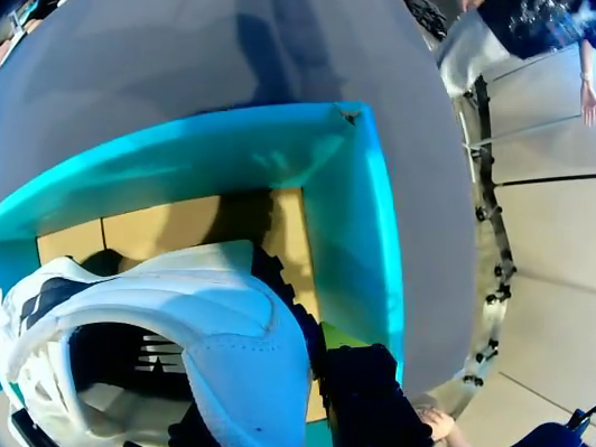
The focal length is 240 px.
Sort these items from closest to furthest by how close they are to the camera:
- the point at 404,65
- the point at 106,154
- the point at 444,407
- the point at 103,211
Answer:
the point at 106,154 → the point at 103,211 → the point at 404,65 → the point at 444,407

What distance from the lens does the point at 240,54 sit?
211 mm

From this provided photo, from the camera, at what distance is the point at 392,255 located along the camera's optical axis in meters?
0.09

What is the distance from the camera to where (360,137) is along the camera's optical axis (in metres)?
0.09

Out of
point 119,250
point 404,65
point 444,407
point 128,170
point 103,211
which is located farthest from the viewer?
point 444,407

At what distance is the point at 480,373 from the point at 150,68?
2.48 m

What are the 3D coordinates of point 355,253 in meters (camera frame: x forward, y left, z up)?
(0.113, -0.028, -0.015)

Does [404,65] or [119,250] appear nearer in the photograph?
[119,250]

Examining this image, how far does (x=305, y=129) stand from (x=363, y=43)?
0.842 feet

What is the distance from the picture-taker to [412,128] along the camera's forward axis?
0.24 m

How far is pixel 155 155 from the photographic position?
3.32 inches

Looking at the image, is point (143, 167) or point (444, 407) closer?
point (143, 167)

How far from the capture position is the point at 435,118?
25.0cm

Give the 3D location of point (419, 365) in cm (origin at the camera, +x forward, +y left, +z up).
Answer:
(25.1, -16.7, -19.4)

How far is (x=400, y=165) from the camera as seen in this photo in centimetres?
24.0

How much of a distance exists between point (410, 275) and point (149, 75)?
0.38m

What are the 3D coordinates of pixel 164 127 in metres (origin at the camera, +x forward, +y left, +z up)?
(0.075, 0.051, 0.037)

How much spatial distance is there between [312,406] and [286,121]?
287 millimetres

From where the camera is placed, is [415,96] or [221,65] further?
[415,96]

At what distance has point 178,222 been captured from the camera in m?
0.20

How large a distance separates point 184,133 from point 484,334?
2.04 metres

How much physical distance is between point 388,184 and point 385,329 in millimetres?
61

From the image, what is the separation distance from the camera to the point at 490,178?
1129 mm
